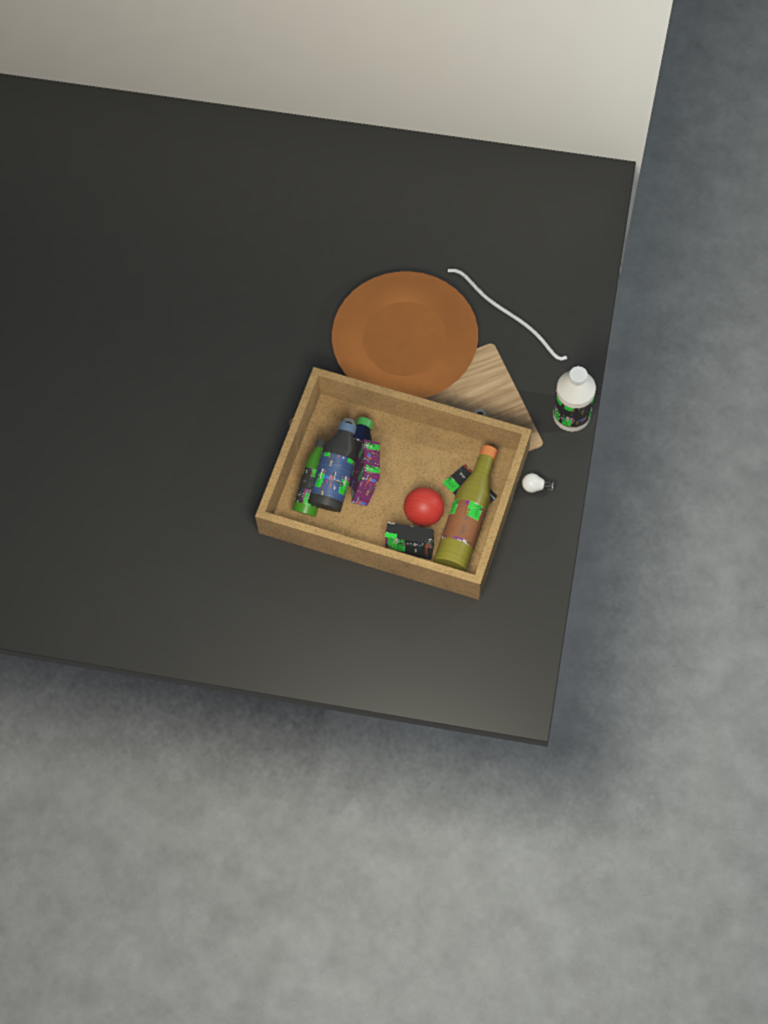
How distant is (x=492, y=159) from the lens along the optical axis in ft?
11.046

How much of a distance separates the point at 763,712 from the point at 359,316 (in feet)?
4.087

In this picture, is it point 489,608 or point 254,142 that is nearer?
point 489,608

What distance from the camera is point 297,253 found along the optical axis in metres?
3.296

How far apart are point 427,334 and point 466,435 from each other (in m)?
0.216

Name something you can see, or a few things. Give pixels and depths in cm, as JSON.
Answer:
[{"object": "bottle", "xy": [467, 515], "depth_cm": 301.1}]

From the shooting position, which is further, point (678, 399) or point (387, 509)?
point (678, 399)

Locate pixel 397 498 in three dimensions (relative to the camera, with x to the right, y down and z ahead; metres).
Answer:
(0.024, -0.024, 3.093)

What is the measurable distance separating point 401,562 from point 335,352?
1.462 ft

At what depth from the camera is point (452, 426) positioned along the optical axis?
311.9 cm

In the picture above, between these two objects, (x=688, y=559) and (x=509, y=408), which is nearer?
(x=509, y=408)

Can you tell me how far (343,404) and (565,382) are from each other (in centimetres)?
40.7

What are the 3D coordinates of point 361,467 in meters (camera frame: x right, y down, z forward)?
(-0.038, -0.075, 2.985)

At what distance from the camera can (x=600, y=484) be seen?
3.929 m

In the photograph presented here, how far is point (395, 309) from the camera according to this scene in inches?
127.53

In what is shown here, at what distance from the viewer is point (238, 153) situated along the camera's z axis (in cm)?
338.6

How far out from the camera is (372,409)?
3.162m

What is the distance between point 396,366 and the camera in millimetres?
3193
